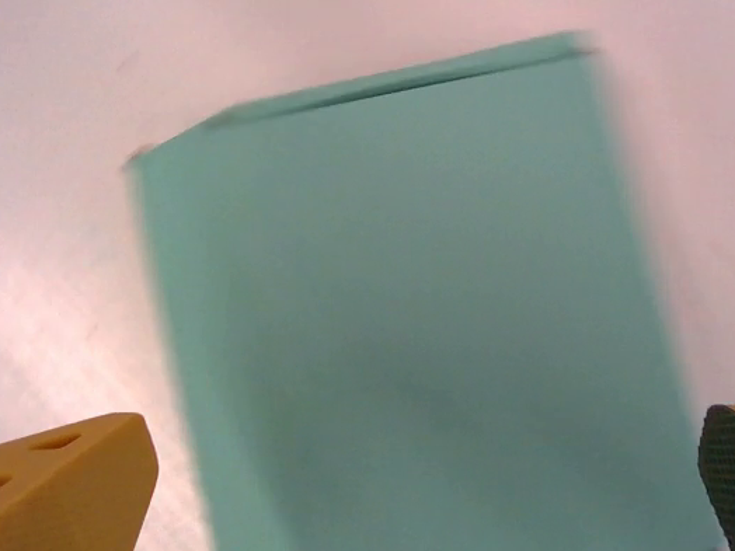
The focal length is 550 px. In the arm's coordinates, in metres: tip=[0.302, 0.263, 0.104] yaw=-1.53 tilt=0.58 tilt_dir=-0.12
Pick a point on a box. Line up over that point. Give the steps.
Box: pixel (404, 318)
Spot straight below the gripper: (412, 376)
Error right in the picture ≈ -0.002 m
Error up in the picture ≈ 0.017 m
Picture right, in the arm's axes = (cos(yaw), sin(yaw)) = (cos(-1.53), sin(-1.53)) = (0.041, -0.999)
Picture up, in the arm's axes = (-sin(yaw), cos(yaw)) = (0.999, 0.041)
Move = error right × picture right + error up × picture up = -0.002 × (0.041, -0.999) + 0.017 × (0.999, 0.041) = (0.017, 0.003) m
New position = tip + move = (0.302, 0.263) + (0.017, 0.003) = (0.319, 0.266) m
Distance to move = √(0.017² + 0.003²) = 0.017 m
Lined up before the move (within 0.02 m)? 0.017 < 0.02, so yes
